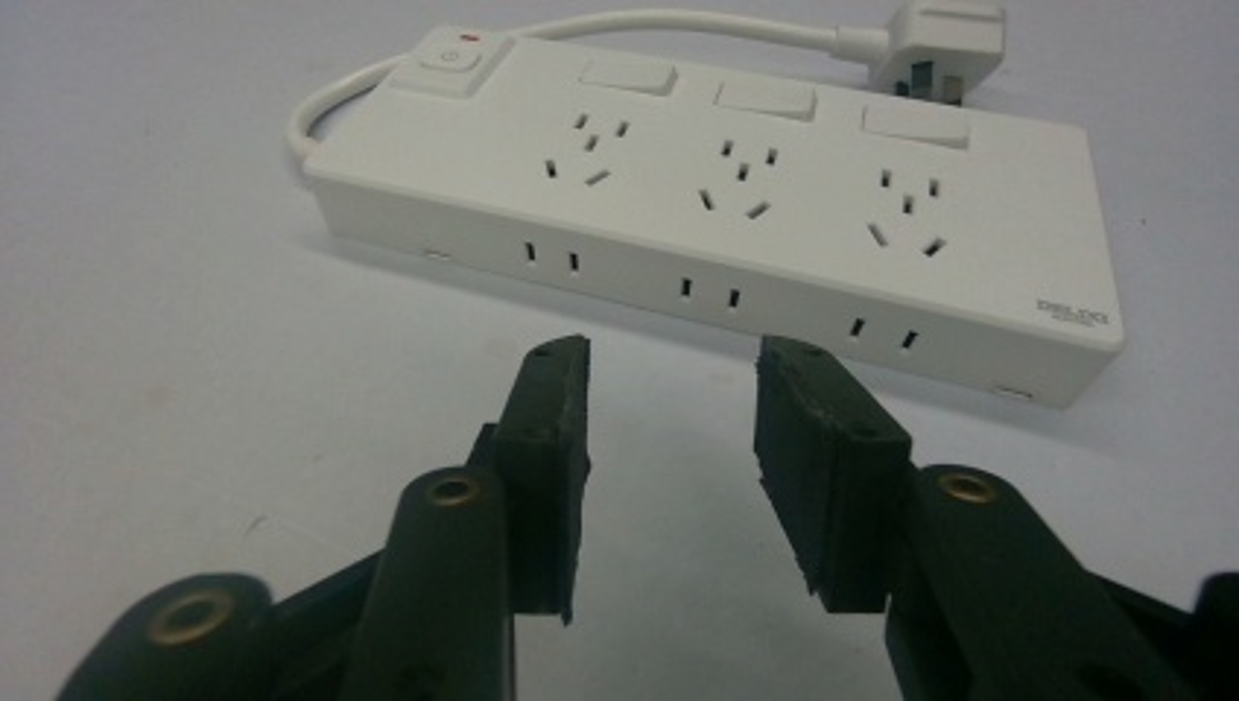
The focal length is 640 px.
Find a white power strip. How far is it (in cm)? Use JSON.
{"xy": [863, 223], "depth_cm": 16.3}
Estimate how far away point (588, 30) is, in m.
0.231
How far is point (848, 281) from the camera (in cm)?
15.2
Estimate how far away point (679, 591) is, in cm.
13.3
